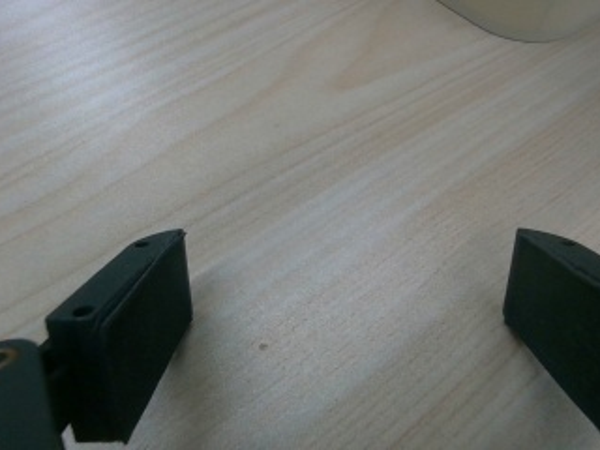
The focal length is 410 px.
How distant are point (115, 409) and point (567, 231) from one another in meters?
0.123

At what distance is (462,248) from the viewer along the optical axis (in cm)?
11.4

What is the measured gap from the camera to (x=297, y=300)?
108mm

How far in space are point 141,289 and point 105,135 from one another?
0.083m

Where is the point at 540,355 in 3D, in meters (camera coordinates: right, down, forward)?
(0.049, 0.027, 0.081)

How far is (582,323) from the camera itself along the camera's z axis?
69 mm

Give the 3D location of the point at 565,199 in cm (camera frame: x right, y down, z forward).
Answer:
(8.2, -0.8, 12.2)

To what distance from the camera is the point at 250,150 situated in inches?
5.14

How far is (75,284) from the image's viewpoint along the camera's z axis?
11.1 cm

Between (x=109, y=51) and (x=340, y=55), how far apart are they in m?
0.085

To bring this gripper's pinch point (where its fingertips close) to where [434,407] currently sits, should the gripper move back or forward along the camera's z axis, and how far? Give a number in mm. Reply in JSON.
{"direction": "back", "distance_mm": 17}

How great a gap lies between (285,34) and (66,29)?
3.27 inches

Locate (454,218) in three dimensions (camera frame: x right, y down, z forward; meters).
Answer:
(0.046, -0.002, 0.119)

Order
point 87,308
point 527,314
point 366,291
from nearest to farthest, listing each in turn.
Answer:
1. point 87,308
2. point 527,314
3. point 366,291

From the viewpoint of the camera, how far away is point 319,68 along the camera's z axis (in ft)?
0.483

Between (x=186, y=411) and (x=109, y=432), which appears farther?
(x=186, y=411)

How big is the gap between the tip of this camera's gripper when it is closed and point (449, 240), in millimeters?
29

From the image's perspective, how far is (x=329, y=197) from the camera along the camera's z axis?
0.402ft

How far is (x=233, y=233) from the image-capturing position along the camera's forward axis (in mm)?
117

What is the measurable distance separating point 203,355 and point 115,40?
12.3 cm

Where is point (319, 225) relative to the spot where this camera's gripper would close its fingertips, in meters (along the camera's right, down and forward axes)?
(-0.009, -0.007, 0.005)

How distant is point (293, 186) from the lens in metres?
0.124

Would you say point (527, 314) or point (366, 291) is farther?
point (366, 291)

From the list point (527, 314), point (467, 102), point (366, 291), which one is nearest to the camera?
point (527, 314)

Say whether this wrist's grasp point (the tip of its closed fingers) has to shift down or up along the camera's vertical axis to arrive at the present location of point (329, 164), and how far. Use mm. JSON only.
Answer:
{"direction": "up", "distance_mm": 27}

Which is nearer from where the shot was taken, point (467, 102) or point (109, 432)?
point (109, 432)
